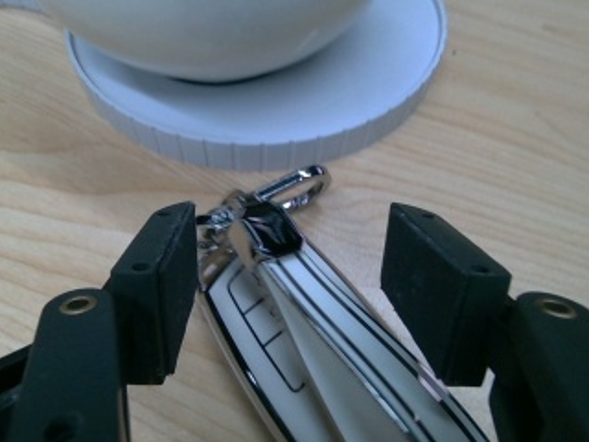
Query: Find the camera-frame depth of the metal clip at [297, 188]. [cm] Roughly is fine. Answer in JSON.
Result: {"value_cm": 14}
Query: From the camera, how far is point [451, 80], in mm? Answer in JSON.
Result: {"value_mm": 183}
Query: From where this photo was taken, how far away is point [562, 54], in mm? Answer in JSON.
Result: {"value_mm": 197}
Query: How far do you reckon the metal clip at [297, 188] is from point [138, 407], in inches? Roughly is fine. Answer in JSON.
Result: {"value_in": 3}
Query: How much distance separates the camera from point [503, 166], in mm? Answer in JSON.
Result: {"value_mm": 161}
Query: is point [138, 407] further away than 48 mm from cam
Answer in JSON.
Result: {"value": true}
